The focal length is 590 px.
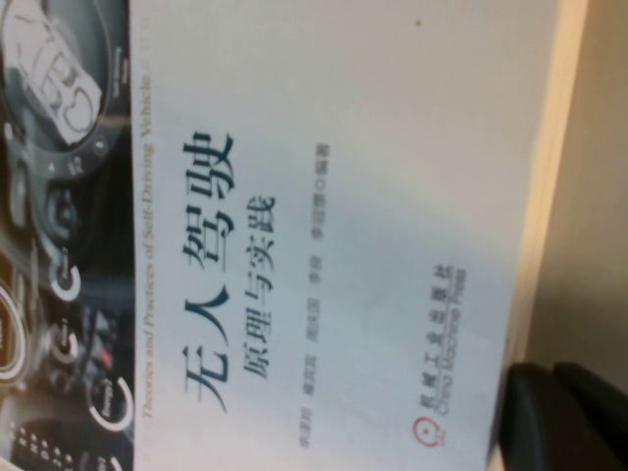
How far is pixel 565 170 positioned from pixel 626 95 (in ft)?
0.06

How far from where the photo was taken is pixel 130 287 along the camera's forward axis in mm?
153

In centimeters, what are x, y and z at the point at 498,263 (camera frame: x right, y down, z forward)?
(3.4, 0.4, 10.4)

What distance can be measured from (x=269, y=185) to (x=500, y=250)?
49mm

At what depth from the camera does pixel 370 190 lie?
0.11 m

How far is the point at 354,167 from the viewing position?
11.4cm

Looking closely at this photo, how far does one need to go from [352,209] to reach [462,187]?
22 millimetres

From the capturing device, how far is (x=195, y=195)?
5.35 inches

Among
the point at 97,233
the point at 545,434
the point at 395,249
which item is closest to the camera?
the point at 545,434

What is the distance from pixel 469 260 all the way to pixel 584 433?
3.4cm

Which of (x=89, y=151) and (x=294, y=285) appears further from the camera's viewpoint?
(x=89, y=151)

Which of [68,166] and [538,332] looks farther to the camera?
[68,166]

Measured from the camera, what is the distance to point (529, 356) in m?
0.13

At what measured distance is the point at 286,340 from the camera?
0.13 metres

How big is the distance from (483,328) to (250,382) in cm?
5.7

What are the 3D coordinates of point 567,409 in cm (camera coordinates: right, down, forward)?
(4.1, 2.6, 9.3)

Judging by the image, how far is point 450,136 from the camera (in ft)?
0.34

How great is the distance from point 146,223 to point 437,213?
0.241ft

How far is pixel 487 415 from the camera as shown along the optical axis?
11.0 centimetres

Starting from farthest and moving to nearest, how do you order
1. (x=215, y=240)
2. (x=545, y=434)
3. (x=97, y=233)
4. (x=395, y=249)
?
1. (x=97, y=233)
2. (x=215, y=240)
3. (x=395, y=249)
4. (x=545, y=434)

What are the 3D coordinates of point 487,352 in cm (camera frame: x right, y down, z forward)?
(3.3, 2.0, 10.8)

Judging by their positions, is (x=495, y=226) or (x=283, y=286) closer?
(x=495, y=226)

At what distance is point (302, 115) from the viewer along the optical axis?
0.12 metres
